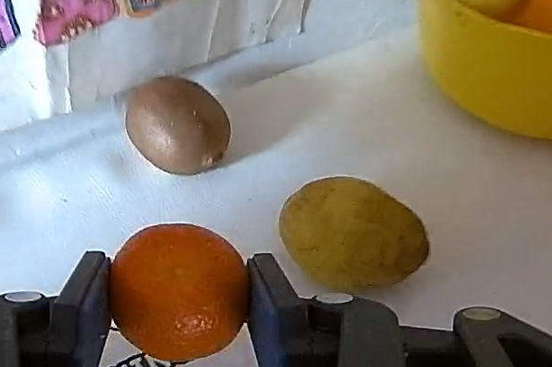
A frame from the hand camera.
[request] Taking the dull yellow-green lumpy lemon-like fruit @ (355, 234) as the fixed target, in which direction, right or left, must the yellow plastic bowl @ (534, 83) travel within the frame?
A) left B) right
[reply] A
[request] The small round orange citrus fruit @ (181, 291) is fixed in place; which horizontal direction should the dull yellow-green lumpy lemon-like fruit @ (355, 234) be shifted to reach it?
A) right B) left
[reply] B
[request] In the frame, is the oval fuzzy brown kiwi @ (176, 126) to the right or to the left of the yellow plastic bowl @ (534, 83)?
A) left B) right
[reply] A
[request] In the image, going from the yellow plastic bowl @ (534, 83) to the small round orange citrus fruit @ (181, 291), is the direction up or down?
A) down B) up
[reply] A
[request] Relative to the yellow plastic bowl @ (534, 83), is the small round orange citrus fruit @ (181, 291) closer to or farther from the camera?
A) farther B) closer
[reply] B
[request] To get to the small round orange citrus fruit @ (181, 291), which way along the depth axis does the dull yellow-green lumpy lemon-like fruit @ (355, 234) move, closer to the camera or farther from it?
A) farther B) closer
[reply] B
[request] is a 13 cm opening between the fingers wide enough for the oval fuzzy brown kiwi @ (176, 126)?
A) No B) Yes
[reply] B
